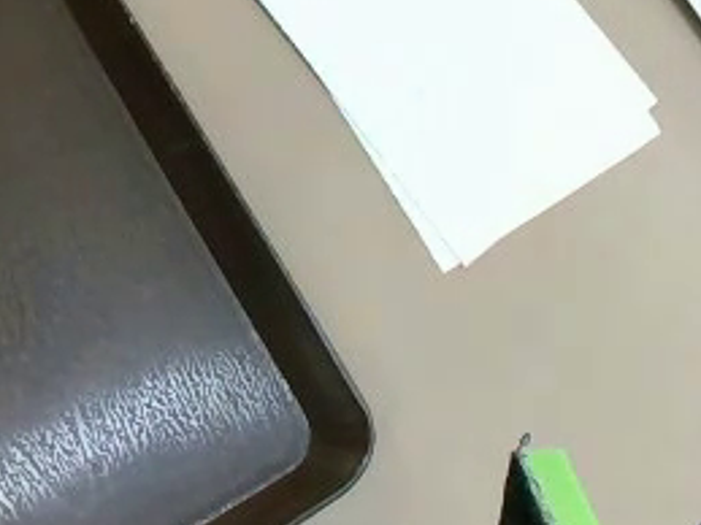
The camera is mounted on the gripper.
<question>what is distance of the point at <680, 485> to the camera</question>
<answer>55.8 centimeters from the camera.</answer>
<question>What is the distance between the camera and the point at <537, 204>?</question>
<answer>Close to 57.8 centimeters.</answer>
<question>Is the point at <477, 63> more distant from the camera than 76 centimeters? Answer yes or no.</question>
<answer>No</answer>
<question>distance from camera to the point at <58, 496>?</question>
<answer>Somewhere near 41.4 centimeters.</answer>
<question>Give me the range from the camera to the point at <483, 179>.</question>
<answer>56.8 centimeters, roughly.</answer>
